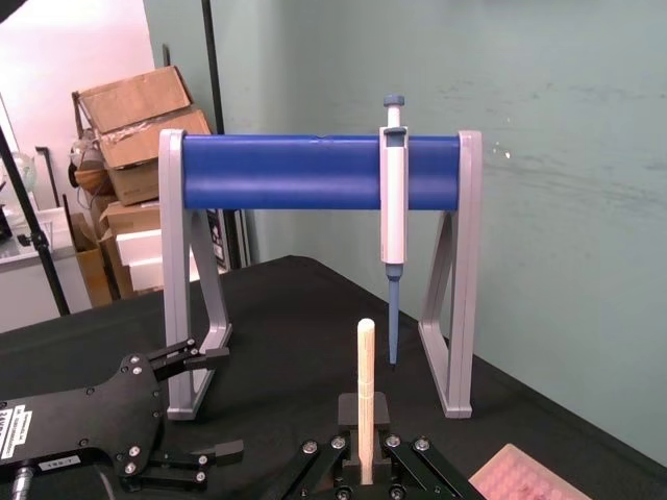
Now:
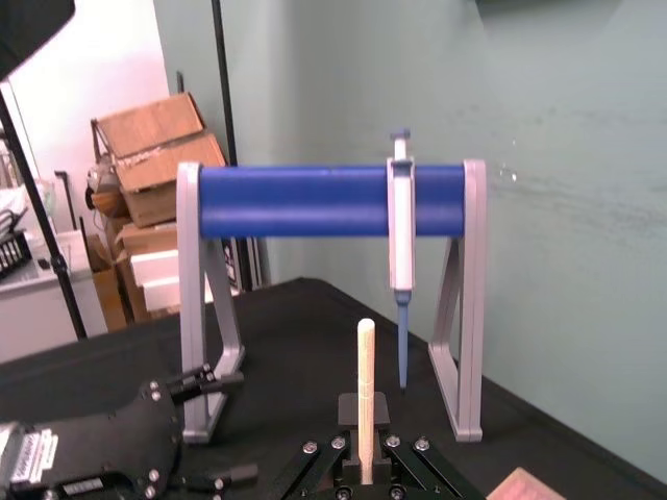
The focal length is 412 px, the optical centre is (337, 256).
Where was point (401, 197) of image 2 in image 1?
[394, 166]
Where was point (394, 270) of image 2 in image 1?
[385, 243]
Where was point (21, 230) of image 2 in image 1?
[1, 206]
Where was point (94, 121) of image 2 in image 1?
[75, 94]
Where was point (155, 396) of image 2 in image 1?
[136, 370]
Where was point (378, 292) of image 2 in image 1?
[369, 270]
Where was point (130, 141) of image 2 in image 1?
[114, 115]
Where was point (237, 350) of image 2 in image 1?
[223, 327]
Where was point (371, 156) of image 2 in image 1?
[362, 129]
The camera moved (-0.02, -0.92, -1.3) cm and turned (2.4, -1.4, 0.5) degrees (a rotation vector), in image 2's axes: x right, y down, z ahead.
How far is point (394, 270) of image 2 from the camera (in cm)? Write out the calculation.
Match in image 1: (385, 243)
Lens distortion: small
With the camera's turn undone = (385, 243) rotated by (-2.4, 1.4, -0.5) degrees = (395, 260)
Parallax in y = 260 - 270 = -10 px
Pixels from centre = 260 - 256 = 4 px
Depth = (focal length * move down - pixels from centre * move ahead) / parallax = (412 * (-0.92) - 4 * (-1.3)) / (-10) = (-379.04 - (-5.2)) / (-10) = -373.84 / (-10) = 37.4 cm
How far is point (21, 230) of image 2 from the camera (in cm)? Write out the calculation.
Match in image 1: (1, 206)
Lens distortion: small
With the camera's turn undone = (1, 206) rotated by (-2.4, 1.4, -0.5) degrees = (18, 227)
Parallax in x = 18 - 21 = -3 px, too small to triangulate
Estimated depth: about 107.7 cm
